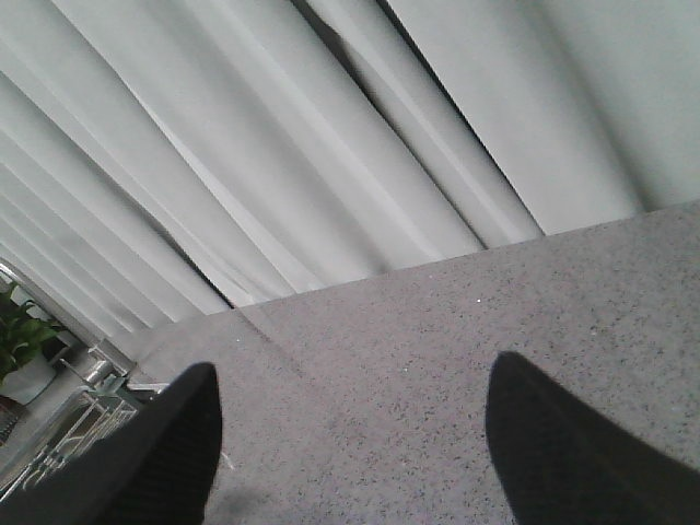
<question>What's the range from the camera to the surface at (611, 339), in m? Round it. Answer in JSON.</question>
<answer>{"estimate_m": 0.41}</answer>
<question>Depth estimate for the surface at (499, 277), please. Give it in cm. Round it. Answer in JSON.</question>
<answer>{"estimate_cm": 57}</answer>
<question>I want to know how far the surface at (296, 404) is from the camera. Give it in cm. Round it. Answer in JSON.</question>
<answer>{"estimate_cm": 64}</answer>
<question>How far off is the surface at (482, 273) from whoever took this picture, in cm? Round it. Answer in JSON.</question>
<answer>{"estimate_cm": 59}</answer>
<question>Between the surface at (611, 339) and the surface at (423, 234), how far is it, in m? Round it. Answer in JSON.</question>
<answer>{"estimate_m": 0.29}</answer>
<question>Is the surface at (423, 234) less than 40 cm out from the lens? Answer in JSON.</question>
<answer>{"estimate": false}</answer>
